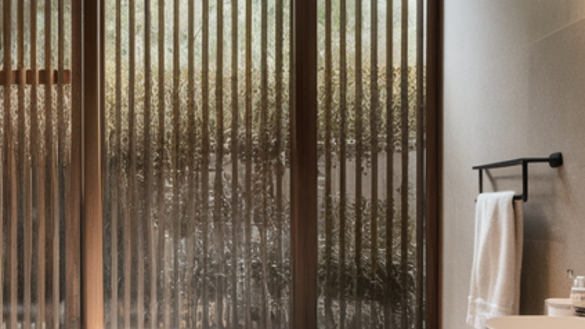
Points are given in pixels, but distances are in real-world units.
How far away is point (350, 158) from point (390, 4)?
759 mm

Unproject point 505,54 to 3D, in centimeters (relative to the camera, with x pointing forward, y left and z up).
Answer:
(322, -83, 43)

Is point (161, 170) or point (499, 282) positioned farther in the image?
point (161, 170)

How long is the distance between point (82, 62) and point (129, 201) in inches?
27.6

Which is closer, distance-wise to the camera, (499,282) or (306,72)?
(499,282)

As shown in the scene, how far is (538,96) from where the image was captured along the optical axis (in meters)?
2.96

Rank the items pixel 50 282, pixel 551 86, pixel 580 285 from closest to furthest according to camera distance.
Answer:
1. pixel 580 285
2. pixel 551 86
3. pixel 50 282

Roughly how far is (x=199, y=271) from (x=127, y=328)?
0.44m

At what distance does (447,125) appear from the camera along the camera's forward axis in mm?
3784

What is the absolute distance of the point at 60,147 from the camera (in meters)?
3.50

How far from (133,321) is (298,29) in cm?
161

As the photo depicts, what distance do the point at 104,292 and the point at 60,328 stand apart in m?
0.27

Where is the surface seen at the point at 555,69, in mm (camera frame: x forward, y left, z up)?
(2836, -891, 321)

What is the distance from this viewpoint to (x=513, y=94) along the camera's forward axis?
3148mm

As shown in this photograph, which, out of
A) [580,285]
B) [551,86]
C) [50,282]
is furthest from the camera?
[50,282]

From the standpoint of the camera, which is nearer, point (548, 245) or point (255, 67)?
point (548, 245)

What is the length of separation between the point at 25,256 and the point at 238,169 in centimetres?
110

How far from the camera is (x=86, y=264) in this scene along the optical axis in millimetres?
3507

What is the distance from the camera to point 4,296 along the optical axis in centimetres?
344

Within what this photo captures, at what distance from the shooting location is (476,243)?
123 inches

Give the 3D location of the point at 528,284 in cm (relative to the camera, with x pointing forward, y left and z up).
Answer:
(302, -87, -46)

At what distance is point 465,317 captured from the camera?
3.50 meters

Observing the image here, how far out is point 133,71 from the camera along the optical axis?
11.8 ft
